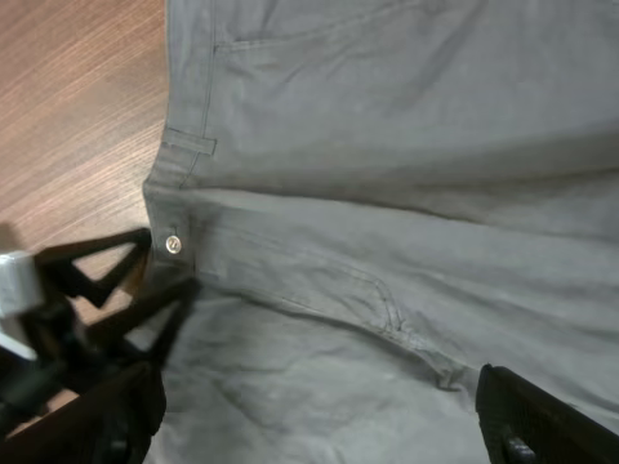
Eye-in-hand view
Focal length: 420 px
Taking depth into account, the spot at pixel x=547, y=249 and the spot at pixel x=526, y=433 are 21.4 centimeters apart.
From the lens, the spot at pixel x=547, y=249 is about 25.6 centimeters away.
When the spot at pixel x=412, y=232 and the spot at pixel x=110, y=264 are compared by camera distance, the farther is the spot at pixel x=110, y=264.
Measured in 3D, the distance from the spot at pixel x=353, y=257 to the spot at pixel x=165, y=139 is 17.7 centimeters.
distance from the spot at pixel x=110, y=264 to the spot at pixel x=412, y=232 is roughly 26.4 centimeters
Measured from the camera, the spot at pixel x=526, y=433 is 7.4 centimeters away.
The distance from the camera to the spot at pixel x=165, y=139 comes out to 33.7 centimeters.
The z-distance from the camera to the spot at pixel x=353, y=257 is 29.9 centimeters.
